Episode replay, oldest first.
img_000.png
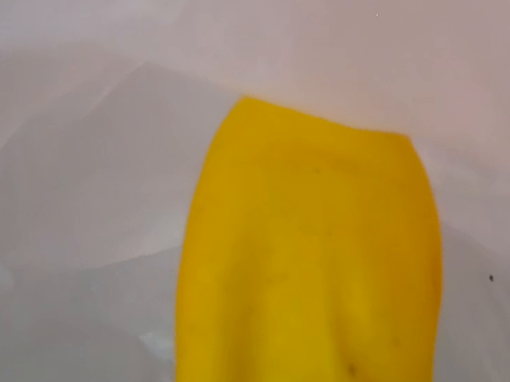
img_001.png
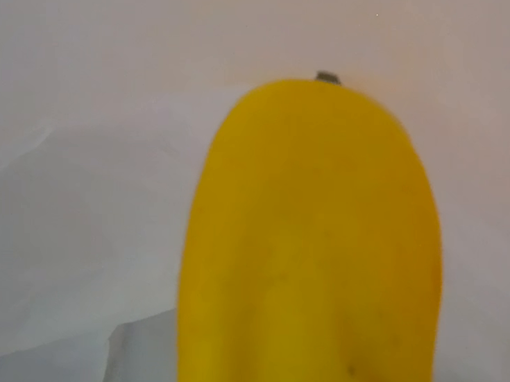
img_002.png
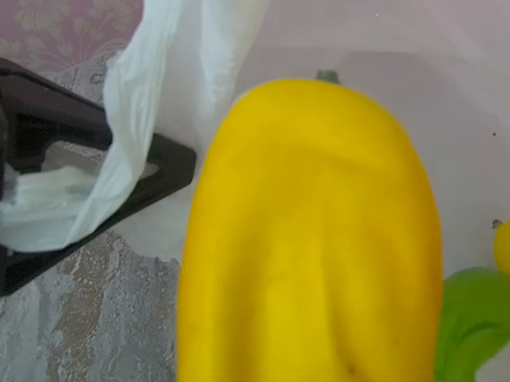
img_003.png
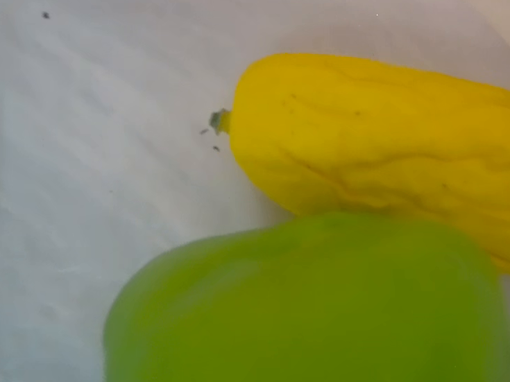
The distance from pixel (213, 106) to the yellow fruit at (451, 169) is 7.7 cm.
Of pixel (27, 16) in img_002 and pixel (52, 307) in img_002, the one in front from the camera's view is pixel (52, 307) in img_002.
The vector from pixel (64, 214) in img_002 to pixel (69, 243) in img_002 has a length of 1.1 cm.
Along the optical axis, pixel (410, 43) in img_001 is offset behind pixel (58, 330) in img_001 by 8.6 cm.
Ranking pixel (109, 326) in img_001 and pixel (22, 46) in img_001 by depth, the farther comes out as pixel (22, 46) in img_001.
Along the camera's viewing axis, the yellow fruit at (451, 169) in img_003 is 11.3 cm out.
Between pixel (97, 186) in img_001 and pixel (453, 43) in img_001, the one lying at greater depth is pixel (453, 43) in img_001.
